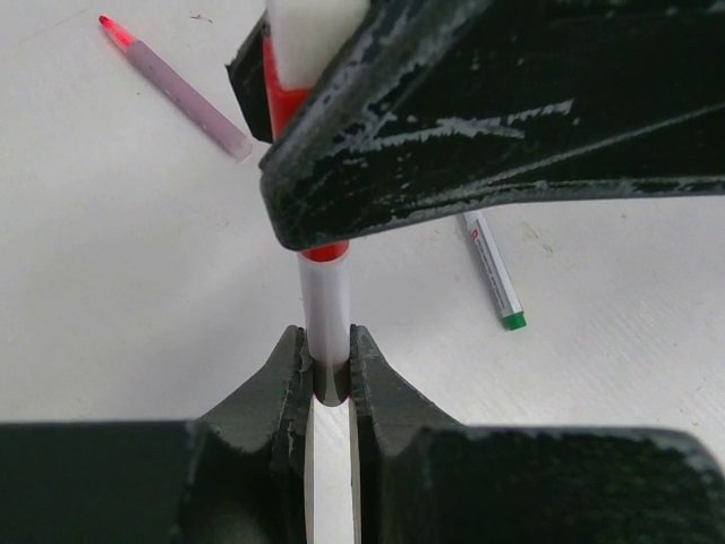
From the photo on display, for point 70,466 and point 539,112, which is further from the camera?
point 539,112

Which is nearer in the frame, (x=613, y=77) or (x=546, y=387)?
(x=613, y=77)

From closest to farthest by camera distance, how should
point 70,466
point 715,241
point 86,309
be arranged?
point 70,466 → point 86,309 → point 715,241

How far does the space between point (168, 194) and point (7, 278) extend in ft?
0.262

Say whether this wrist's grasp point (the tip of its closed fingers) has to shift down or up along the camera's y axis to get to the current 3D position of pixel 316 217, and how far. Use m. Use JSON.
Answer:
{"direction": "up", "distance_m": 0.027}

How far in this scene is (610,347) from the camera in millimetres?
264

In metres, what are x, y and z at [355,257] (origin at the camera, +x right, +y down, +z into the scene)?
(-0.004, -0.007, 0.247)

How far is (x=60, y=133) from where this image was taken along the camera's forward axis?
23.3 cm

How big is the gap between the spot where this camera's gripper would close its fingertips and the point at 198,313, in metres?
0.102

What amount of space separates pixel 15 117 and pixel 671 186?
273 millimetres

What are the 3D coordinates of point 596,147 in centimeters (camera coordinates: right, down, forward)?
(3.1, -1.6, 6.6)

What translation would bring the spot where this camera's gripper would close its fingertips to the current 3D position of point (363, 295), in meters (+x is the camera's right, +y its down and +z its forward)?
(0.008, -0.008, 0.094)

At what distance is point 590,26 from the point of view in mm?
52

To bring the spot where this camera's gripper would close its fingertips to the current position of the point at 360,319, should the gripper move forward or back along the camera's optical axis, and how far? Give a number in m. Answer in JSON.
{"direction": "forward", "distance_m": 0.091}

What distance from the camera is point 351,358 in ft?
0.388

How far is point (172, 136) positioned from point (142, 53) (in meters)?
0.045

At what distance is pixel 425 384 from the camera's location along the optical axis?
238 millimetres

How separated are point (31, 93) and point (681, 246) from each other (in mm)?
361

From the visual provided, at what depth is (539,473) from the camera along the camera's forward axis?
32 mm

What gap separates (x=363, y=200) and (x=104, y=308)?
0.630 ft

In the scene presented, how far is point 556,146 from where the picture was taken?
0.216 feet

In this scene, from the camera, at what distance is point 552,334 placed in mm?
259

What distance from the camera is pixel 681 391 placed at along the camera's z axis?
10.47 inches

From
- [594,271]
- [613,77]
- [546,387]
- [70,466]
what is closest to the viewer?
[70,466]

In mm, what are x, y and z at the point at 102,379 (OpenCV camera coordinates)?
(-114, 47, 209)

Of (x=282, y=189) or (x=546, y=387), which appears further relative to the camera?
(x=546, y=387)
